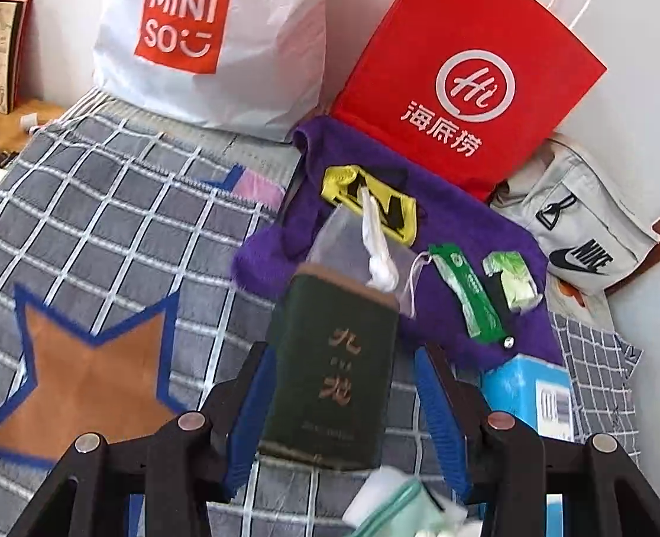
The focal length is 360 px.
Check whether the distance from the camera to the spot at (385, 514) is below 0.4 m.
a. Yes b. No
a
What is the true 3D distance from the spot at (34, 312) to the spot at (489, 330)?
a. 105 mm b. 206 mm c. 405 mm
c
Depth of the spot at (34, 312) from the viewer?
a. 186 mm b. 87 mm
a
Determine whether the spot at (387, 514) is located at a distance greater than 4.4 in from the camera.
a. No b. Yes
b
